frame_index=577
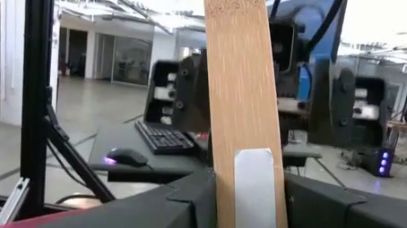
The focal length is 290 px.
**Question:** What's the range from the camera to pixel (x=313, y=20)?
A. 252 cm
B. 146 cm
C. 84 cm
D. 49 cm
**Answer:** C. 84 cm

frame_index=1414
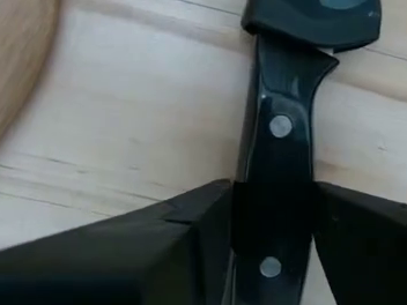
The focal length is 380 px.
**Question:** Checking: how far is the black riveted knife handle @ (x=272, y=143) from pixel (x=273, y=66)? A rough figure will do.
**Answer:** 2 cm

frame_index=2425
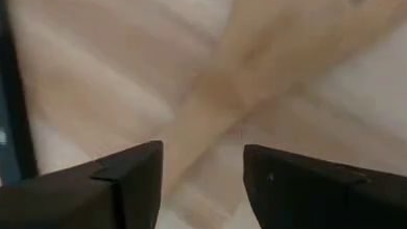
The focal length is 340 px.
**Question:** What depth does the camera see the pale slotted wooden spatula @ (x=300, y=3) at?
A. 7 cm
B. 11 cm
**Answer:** B. 11 cm

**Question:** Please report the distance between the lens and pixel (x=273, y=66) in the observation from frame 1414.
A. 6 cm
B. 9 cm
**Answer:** B. 9 cm

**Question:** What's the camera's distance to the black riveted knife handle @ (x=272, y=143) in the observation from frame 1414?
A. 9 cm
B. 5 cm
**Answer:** A. 9 cm

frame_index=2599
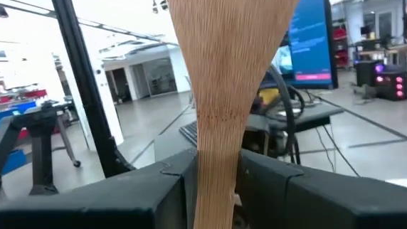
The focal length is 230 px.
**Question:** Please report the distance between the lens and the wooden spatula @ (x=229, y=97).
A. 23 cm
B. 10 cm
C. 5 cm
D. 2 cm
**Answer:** B. 10 cm

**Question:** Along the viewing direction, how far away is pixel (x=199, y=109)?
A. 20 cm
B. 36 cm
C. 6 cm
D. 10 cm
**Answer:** D. 10 cm

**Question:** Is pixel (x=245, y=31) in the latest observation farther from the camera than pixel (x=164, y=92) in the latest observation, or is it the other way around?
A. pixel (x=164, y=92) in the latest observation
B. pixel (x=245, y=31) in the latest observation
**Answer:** A. pixel (x=164, y=92) in the latest observation

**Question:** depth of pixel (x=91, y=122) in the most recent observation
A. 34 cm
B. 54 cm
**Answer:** B. 54 cm

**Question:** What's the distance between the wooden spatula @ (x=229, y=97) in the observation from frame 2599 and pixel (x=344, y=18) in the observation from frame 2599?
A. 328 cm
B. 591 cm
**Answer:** B. 591 cm

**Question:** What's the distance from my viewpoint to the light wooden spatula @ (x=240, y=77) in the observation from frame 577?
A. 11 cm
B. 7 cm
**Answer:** A. 11 cm

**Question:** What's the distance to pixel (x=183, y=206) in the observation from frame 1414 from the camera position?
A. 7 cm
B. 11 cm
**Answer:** A. 7 cm

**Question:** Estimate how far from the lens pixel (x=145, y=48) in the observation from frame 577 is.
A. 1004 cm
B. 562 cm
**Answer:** B. 562 cm

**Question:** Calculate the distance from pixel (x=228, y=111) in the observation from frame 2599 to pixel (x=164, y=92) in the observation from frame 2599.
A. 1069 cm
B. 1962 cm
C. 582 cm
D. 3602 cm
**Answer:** C. 582 cm

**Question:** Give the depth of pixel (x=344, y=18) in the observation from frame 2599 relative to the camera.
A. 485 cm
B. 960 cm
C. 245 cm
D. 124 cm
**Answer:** A. 485 cm

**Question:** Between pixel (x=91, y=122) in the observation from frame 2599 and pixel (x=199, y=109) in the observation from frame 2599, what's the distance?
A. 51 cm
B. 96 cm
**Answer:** A. 51 cm

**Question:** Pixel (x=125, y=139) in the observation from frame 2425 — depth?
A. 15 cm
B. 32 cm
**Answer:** A. 15 cm

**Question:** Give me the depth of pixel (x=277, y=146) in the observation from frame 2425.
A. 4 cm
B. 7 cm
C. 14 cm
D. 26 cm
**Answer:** C. 14 cm

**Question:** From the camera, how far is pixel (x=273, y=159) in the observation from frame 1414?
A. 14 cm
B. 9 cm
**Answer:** B. 9 cm

